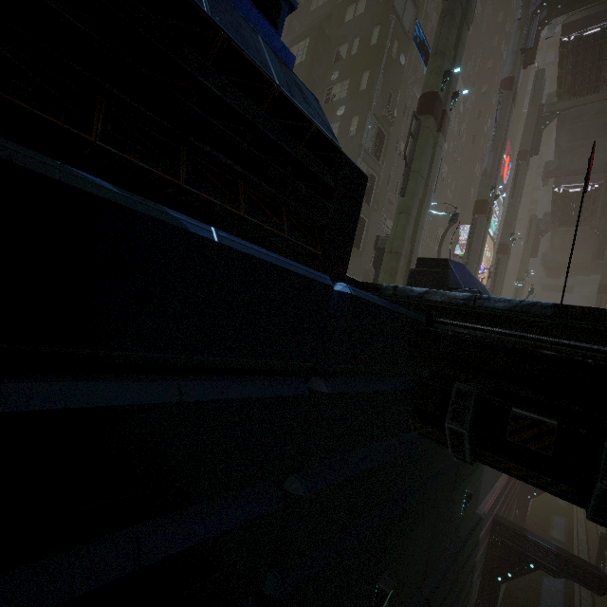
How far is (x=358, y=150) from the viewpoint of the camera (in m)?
18.2

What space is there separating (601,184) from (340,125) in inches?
1189

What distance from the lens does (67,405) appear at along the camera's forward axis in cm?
136

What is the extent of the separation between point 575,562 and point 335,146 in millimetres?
17123

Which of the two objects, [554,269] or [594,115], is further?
[554,269]

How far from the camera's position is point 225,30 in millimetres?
2156

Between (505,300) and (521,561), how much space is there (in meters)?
15.8

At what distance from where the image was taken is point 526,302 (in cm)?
265

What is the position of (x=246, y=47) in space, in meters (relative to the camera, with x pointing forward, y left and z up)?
(2.35, 0.44, 1.98)

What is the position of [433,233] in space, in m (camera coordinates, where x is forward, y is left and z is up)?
(32.38, -13.91, 7.44)

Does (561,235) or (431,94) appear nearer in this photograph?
(431,94)

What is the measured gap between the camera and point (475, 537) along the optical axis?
10.5m

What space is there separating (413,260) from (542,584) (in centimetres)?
1980

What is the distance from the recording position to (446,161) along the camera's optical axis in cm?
3200

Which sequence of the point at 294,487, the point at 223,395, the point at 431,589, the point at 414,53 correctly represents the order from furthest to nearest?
the point at 414,53 → the point at 431,589 → the point at 294,487 → the point at 223,395

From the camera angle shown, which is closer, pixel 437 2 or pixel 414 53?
pixel 414 53

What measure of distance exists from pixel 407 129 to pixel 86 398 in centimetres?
2967

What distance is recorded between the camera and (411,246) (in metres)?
13.8

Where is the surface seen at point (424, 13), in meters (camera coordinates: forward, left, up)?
(23.83, -9.49, 22.75)

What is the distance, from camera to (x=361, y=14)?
795 inches

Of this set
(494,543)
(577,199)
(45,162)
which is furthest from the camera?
(577,199)

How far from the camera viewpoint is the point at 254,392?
2.18 m

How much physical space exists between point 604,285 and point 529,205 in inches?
1646
